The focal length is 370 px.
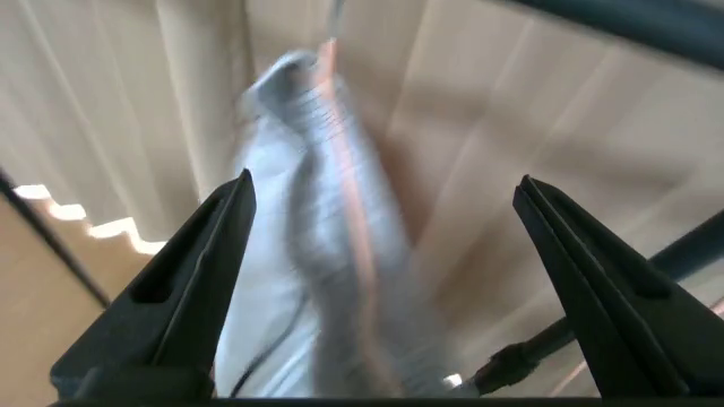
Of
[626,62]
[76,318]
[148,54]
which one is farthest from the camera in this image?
[76,318]

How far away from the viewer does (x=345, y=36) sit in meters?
0.373

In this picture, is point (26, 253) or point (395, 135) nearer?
point (395, 135)

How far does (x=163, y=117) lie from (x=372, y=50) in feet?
1.133

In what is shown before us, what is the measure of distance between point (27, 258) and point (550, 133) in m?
1.366

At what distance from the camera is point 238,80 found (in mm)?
450

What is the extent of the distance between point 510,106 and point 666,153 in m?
0.177

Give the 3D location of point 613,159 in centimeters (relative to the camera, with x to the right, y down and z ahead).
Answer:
(28.6, -5.1, 40.9)

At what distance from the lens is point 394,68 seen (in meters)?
0.387

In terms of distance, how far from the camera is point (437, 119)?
0.426 meters

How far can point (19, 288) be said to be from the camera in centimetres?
100.7

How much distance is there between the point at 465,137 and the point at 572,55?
0.449ft

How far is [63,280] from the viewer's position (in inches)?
41.00

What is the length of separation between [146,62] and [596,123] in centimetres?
53.9

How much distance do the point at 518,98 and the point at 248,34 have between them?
0.992 feet

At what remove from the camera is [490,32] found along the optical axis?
0.335m

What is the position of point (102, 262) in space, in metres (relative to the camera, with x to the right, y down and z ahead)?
(-0.757, 0.171, 1.064)

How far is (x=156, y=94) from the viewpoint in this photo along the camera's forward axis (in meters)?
0.506

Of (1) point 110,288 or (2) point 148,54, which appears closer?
(2) point 148,54

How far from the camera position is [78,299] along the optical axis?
3.362 ft

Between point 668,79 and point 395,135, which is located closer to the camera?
point 668,79

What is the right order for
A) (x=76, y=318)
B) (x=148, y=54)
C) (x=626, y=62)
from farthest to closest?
(x=76, y=318) > (x=148, y=54) > (x=626, y=62)

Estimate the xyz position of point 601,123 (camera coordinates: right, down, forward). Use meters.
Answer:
(0.251, -0.084, 0.378)
